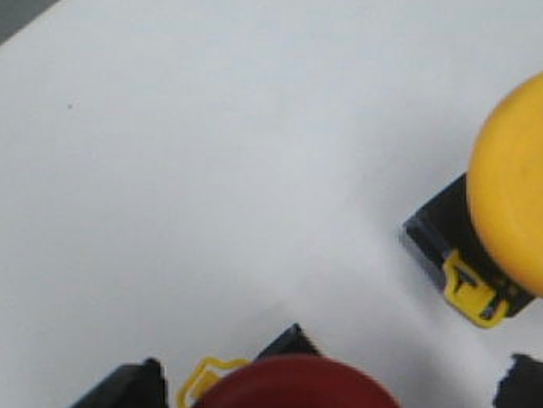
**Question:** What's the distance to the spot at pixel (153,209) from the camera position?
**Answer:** 7.5 inches

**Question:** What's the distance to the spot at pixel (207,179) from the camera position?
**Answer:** 7.6 inches

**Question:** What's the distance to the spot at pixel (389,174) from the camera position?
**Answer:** 7.5 inches

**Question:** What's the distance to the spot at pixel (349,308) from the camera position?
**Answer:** 7.3 inches

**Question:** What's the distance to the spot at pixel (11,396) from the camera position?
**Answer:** 7.3 inches

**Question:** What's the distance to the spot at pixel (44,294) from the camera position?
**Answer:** 7.5 inches

